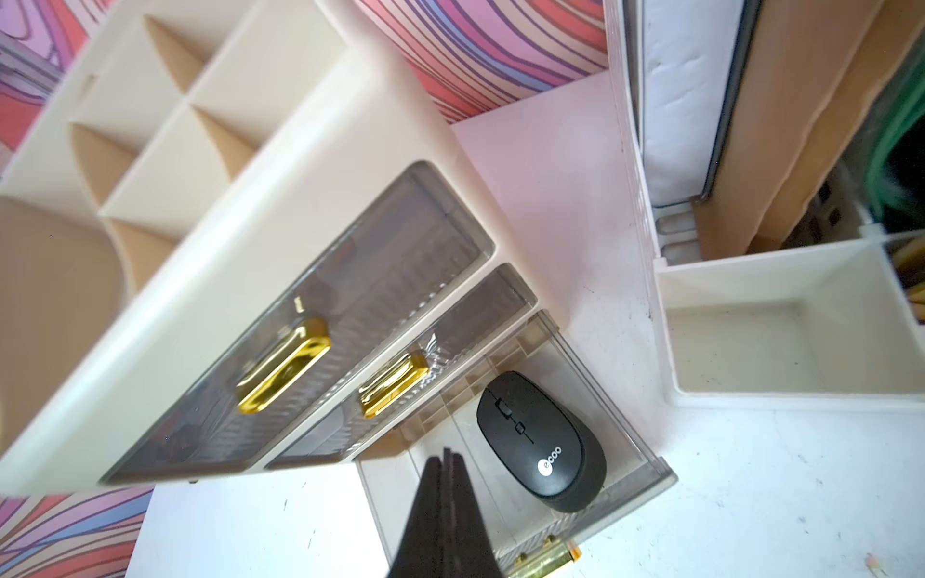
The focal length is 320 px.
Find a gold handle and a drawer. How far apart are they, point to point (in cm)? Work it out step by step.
Gold handle: at (303, 348), depth ≈ 13.3 cm
Drawer: at (416, 243), depth ≈ 13.0 cm
Offset in the image plane ≈ 6.1 cm
Depth offset = 13.3 − 13.0 = 0.3 cm
Total distance = √(offset in the image plane² + depth offset²) = √(6.1² + 0.3²) = 6.1 cm
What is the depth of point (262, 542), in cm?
37.8
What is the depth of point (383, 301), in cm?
14.6
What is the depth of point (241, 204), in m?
0.10
